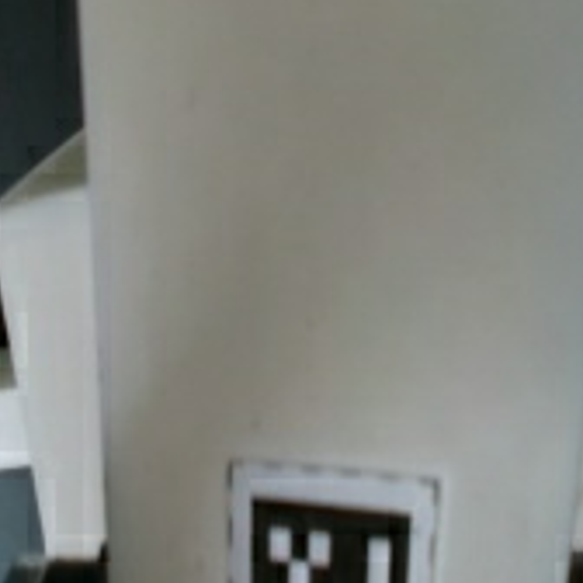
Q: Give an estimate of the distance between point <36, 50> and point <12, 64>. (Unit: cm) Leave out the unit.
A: 1.1
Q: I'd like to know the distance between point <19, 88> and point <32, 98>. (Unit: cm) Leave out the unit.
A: 0.6
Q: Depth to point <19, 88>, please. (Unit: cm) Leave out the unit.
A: 22.9
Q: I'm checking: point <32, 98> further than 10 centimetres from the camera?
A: yes
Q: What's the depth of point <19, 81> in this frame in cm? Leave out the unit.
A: 22.9
